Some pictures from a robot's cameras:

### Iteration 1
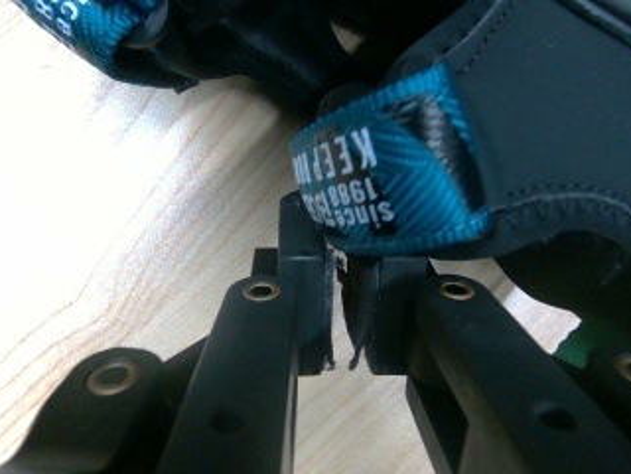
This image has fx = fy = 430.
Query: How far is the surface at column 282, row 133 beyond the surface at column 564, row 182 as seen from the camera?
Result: 48 mm
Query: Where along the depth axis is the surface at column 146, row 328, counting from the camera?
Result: 122 mm
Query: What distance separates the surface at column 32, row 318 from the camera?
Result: 119 mm

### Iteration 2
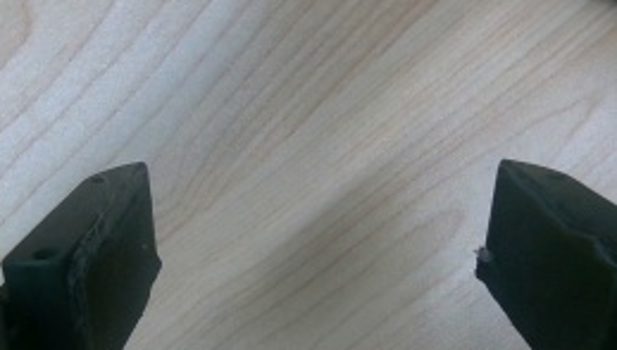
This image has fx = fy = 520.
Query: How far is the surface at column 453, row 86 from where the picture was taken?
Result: 149 mm
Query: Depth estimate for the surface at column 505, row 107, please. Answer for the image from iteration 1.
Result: 79 mm
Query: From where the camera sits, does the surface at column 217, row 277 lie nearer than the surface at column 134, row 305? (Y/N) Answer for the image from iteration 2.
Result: N
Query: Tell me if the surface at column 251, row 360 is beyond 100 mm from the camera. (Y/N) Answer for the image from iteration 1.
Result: N
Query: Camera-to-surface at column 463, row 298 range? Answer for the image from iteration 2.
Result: 145 mm
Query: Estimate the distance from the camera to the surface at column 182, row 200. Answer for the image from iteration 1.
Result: 124 mm
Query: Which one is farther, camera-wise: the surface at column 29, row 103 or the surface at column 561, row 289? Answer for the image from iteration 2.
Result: the surface at column 29, row 103
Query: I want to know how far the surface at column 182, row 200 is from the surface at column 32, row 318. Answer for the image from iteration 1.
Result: 54 mm
